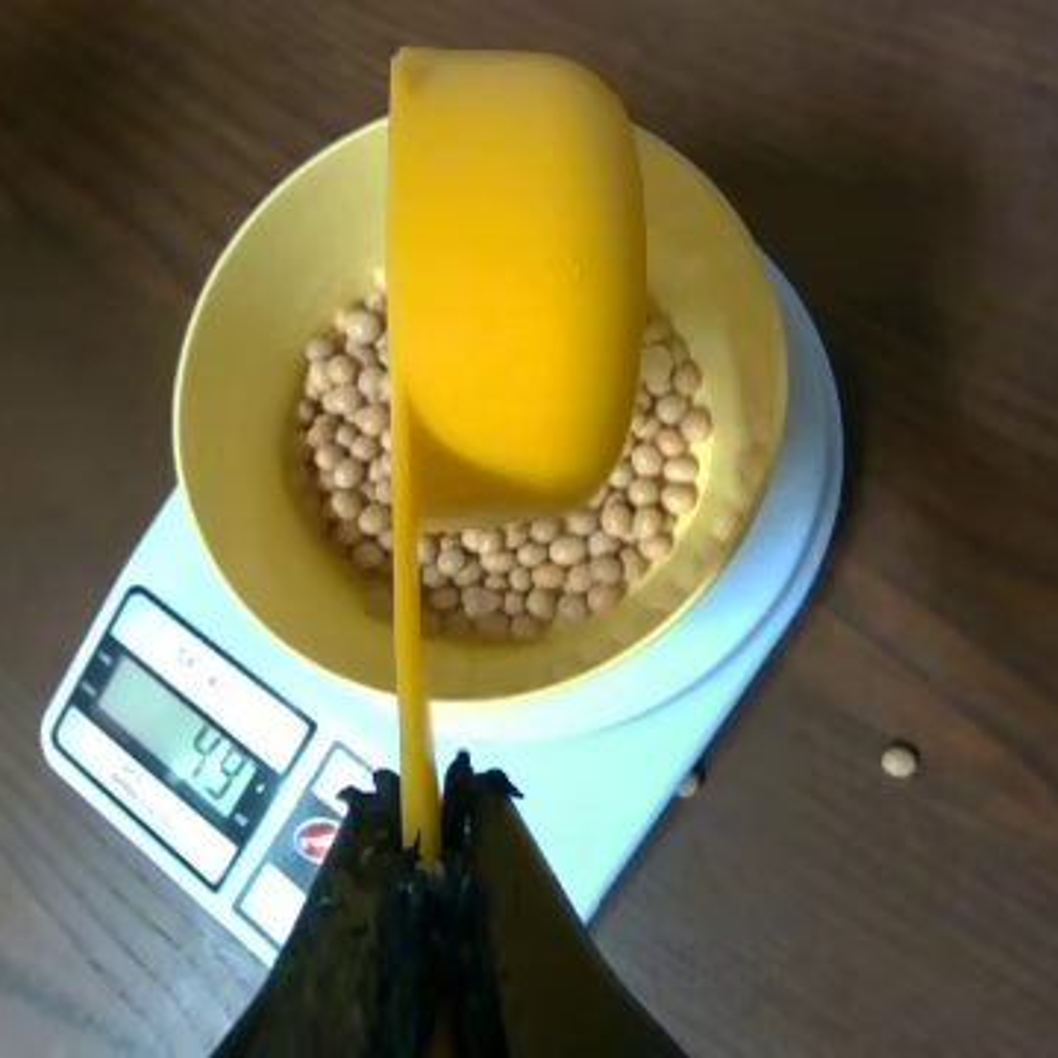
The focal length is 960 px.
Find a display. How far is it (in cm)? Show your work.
Pixel: (207, 762)
Edge pixels: (109, 682), (243, 793)
Span in the image = sqrt((243 - 109)**2 + (793 - 682)**2) = 174 px
True span ~ 5.0 cm
Depth = focal length * true span / span in the image = 960 * 5.0 / 174 = 27.6 cm
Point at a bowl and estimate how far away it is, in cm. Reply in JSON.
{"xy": [304, 254], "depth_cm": 20.8}
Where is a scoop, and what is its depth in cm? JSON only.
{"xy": [512, 201], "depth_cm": 10.8}
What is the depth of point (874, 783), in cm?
22.4
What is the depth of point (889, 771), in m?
0.224
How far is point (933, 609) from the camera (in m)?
0.226
